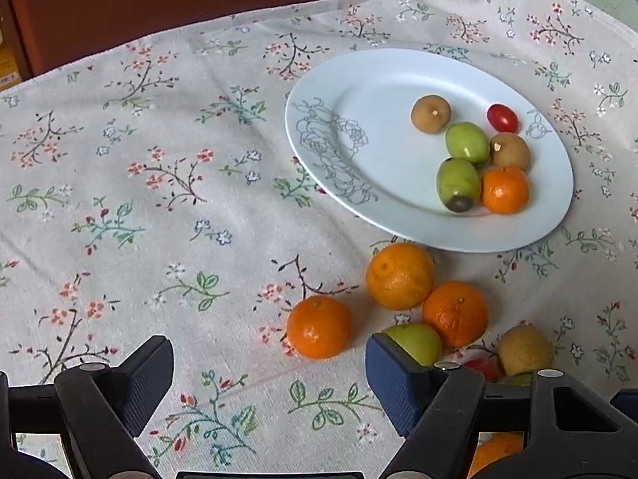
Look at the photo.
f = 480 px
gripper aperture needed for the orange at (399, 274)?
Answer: 3.3 cm
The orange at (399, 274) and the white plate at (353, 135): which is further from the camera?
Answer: the white plate
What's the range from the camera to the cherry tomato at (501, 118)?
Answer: 31.2 cm
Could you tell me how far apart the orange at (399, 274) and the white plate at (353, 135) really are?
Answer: 12.4 cm
